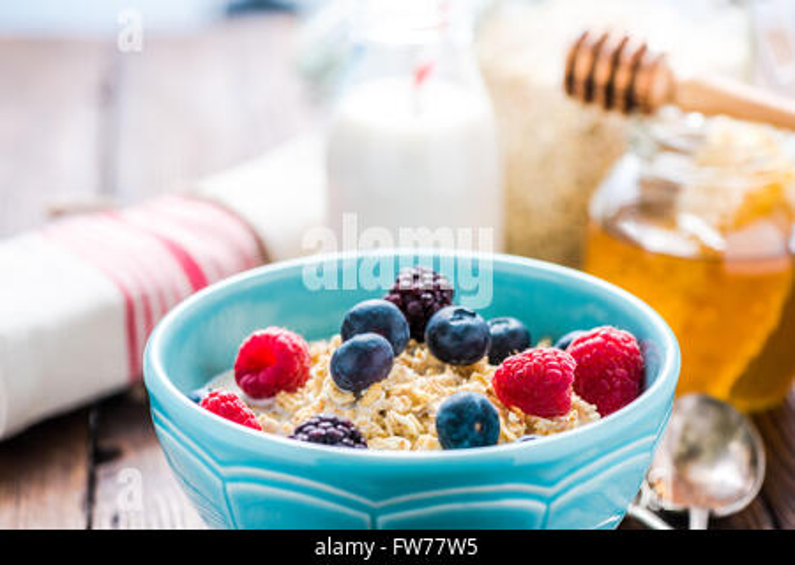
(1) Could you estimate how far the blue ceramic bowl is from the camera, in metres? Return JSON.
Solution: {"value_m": 0.347}
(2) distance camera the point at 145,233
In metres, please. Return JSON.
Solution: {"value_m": 0.613}
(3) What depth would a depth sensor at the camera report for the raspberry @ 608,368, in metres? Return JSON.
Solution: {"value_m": 0.397}
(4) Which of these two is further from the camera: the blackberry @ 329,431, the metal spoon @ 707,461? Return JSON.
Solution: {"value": "metal spoon"}
